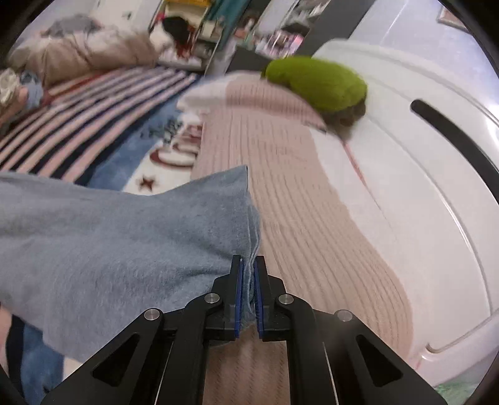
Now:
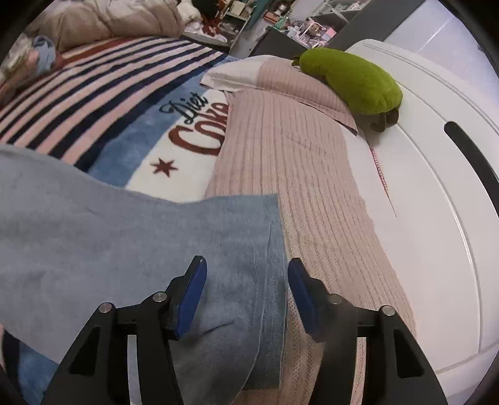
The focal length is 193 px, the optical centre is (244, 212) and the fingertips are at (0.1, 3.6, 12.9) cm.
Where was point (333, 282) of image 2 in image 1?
[302, 263]
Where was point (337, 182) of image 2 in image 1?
[305, 176]
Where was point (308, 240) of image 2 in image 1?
[274, 226]
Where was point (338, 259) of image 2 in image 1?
[307, 241]
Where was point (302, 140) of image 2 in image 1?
[268, 144]
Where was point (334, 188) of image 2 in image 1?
[302, 181]
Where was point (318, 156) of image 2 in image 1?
[285, 156]
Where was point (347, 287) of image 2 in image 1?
[318, 267]
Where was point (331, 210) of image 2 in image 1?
[298, 200]
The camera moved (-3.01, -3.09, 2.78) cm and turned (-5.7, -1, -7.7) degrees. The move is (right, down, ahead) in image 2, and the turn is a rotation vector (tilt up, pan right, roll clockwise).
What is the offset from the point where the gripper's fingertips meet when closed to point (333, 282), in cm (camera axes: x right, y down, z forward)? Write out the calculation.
Match in image 1: (302, 263)
Lens distortion: too large to triangulate
Depth ≈ 16.7 cm
Right of the camera ≈ 8.8 cm
Down from the camera ≈ 6.9 cm
Offset = (right, down, depth) − fingertips = (8.8, 6.9, 16.7) − (0.1, 3.6, 12.9) = (8.7, 3.3, 3.8) cm
Between the fingers? no
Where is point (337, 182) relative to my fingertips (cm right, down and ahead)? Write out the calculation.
Match in image 1: (305, 176)
Lens distortion: too large to triangulate
Depth ≈ 29.3 cm
Right of the camera ≈ 15.6 cm
Down from the camera ≈ -5.0 cm
Offset = (right, down, depth) − fingertips = (15.6, -5.0, 29.3) − (0.1, 3.6, 12.9) = (15.5, -8.6, 16.4) cm
Between the fingers? no
